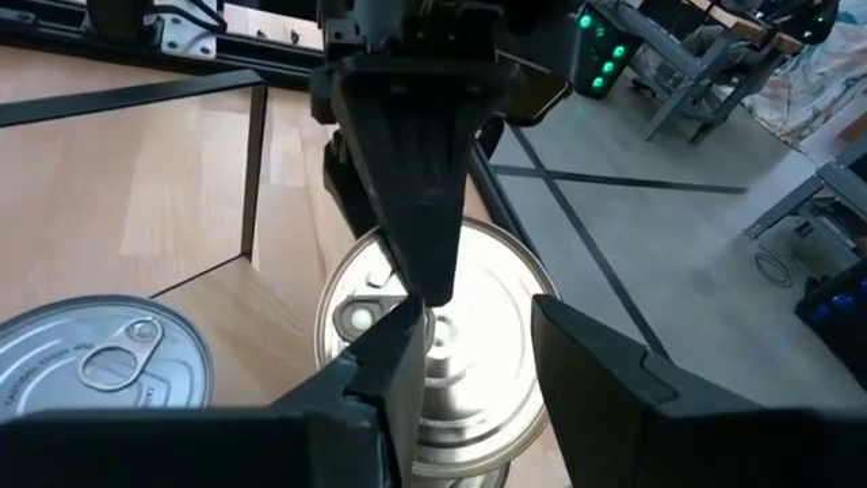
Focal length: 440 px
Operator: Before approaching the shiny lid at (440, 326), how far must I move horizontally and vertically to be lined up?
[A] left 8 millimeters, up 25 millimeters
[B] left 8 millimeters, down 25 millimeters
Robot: [B] left 8 millimeters, down 25 millimeters
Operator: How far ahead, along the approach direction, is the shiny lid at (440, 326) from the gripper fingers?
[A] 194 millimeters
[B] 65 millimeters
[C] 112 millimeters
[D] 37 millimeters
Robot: [D] 37 millimeters
